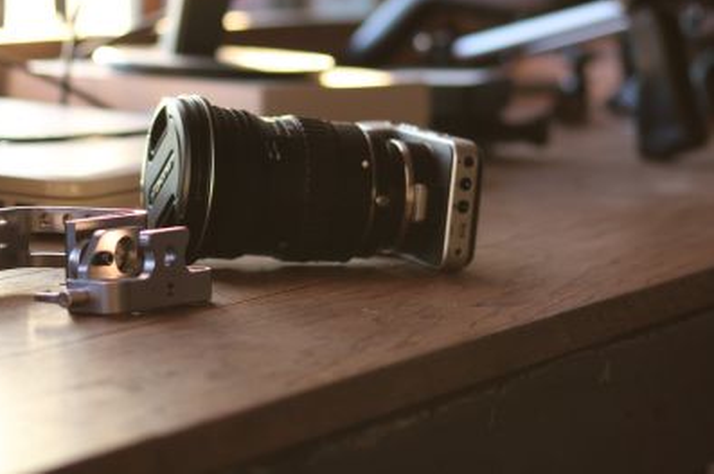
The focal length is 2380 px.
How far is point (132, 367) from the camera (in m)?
1.07
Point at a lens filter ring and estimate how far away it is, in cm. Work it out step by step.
Position in the image: (180, 167)
Edges: (182, 96), (187, 259)
Size in the image = √((187 − 182)² + (259 − 96)²) = 163 px
Real size ≈ 8.4 cm
Distance = focal length × real size ÷ size in the image = 2380 × 8.4 ÷ 163 = 122.7 cm
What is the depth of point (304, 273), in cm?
128.0
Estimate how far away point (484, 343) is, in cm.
113.5
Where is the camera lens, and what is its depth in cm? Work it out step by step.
Position in the image: (272, 182)
Edges: (146, 164), (409, 203)
Size in the image = √((409 − 146)² + (203 − 164)²) = 266 px
Real size ≈ 13.8 cm
Distance = focal length × real size ÷ size in the image = 2380 × 13.8 ÷ 266 = 123.5 cm
